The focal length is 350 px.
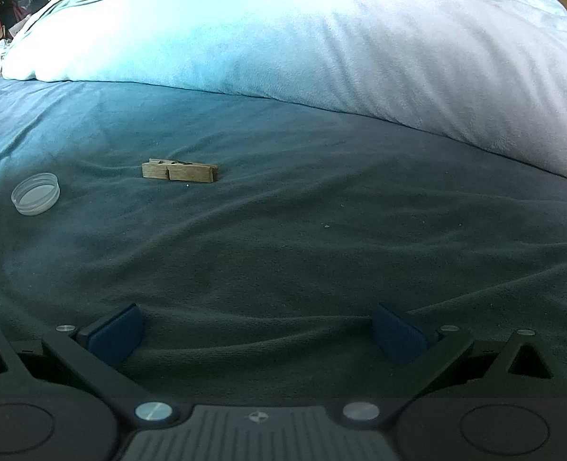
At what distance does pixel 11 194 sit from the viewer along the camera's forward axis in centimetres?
25.9

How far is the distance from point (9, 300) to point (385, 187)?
0.913 ft

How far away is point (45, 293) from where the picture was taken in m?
0.176

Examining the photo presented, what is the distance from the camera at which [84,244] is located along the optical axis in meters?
0.212

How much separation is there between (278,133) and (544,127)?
0.278m

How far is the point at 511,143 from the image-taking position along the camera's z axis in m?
0.299

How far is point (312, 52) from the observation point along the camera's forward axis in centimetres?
36.6

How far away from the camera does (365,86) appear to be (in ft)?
1.158

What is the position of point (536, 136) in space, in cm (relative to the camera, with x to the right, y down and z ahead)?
(25.7, -9.2, 28.0)

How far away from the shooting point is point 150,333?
0.533 feet

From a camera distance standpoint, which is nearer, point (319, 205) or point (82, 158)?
point (319, 205)

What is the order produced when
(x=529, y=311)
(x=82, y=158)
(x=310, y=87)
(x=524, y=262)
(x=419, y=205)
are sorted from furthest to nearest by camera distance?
(x=310, y=87) → (x=82, y=158) → (x=419, y=205) → (x=524, y=262) → (x=529, y=311)

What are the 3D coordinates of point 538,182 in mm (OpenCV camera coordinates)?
(254, -46, 282)

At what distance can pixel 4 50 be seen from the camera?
50.78 inches

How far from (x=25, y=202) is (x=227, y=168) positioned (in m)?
0.182

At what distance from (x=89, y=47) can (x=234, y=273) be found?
581 mm

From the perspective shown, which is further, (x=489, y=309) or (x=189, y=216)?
(x=189, y=216)

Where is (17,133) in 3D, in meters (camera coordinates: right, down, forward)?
(-0.367, -0.134, 0.377)

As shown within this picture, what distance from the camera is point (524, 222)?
23.6 cm

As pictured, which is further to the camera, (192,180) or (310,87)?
(310,87)

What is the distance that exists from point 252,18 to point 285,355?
39.8cm

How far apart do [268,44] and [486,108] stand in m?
0.259

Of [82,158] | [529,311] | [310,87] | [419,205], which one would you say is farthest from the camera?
[310,87]
